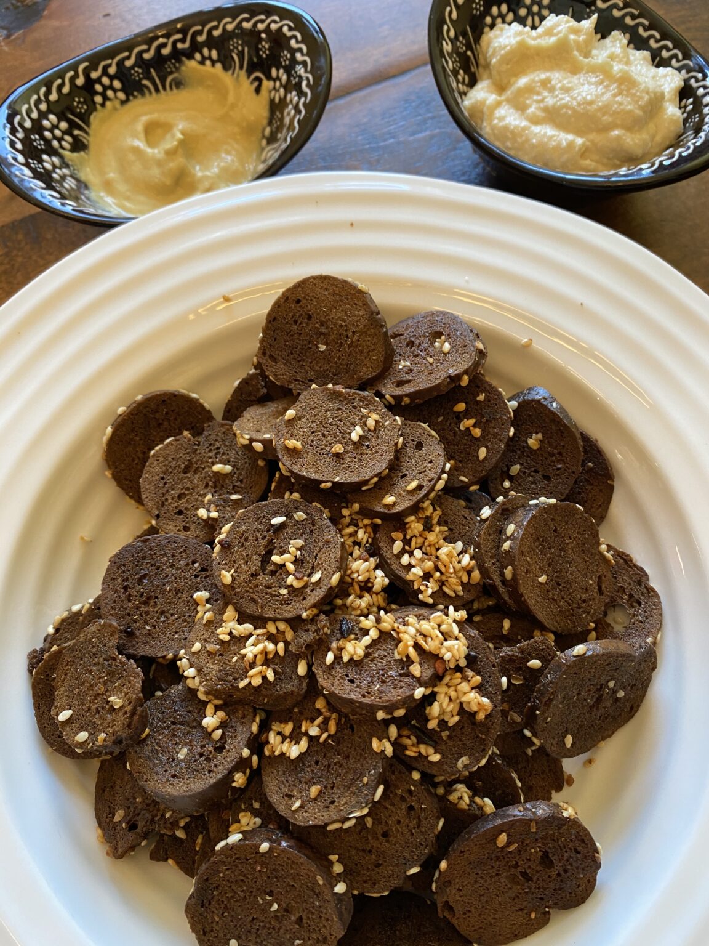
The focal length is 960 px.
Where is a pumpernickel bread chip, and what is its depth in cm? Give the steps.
Location: (455, 715)
Edge pixels: (426, 770), (488, 649)
Apparent size = sqrt((488 - 426)^2 + (770 - 649)^2) = 136 px
Physical size: about 3.6 cm
Distance from the camera = focal length * physical size / apparent size = 960 * 3.6 / 136 = 25.4 cm
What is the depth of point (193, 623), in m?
0.271
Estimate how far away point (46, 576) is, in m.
0.284
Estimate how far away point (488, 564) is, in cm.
27.0
